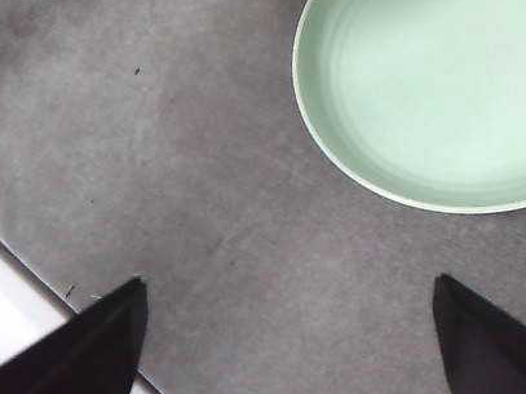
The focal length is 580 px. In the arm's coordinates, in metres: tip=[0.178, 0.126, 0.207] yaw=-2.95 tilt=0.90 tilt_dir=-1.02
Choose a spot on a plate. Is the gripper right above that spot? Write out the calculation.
Plate: pixel (498, 41)
Spot straight below the gripper: (446, 379)
Offset right in the picture ≈ 0.050 m
Offset up in the picture ≈ 0.176 m
Picture right, in the arm's axes = (cos(yaw), sin(yaw)) = (cos(-2.95), sin(-2.95)) = (-0.982, -0.190)
Picture up, in the arm's axes = (-sin(yaw), cos(yaw)) = (0.190, -0.982)
Move = offset right × picture right + offset up × picture up = 0.050 × (-0.982, -0.190) + 0.176 × (0.190, -0.982) = (-0.016, -0.182) m
New position = tip + move = (0.178, 0.126) + (-0.016, -0.182) = (0.162, -0.056) m
Distance to move = √((-0.016)² + (-0.182)²) = 0.183 m
Lined up (within 0.02 m)? 0.183 ≥ 0.02, so no
